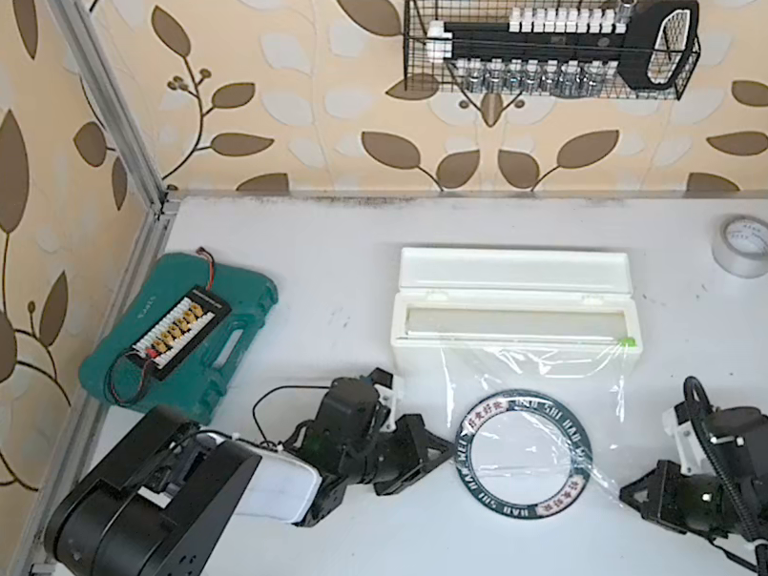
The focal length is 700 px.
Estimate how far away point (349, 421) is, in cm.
74.7
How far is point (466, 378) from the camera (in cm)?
93.3
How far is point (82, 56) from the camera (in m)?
1.025
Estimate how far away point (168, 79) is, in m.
1.094
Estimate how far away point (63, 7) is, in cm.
96.7
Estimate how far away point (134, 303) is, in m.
1.021
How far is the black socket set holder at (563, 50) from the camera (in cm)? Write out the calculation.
True size ≈ 10.4 cm
Edge pixels: (563, 9), (563, 92)
Size in pixels = 92 - 9 = 83 px
Depth = focal length × true size / size in pixels = 700 × 10.4 / 83 = 87.7 cm
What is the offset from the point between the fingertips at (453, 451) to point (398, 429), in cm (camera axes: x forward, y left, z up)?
-6.7, 6.7, 4.4
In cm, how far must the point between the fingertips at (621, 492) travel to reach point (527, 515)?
11.9
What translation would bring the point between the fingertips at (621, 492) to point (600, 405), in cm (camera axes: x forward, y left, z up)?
8.3, 0.7, 8.9
